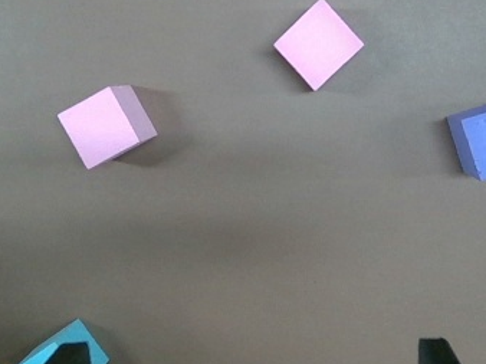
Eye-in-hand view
- Going by the picture, should the pink block at pixel 317,45 be shifted left or right to make it less off-centre?
- left
- In a per-half count of items, which half's total, right or left, does the pink block at pixel 317,45 not add to?
- left
